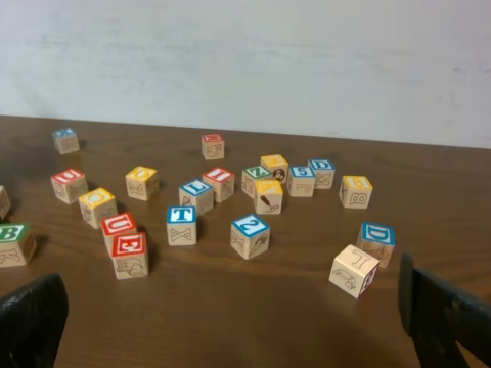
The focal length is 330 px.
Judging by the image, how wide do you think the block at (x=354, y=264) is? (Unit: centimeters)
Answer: 3.7 centimeters.
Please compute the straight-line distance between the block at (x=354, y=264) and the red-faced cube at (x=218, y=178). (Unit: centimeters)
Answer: 18.9 centimeters.
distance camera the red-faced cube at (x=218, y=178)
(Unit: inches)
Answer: 16.3 inches.
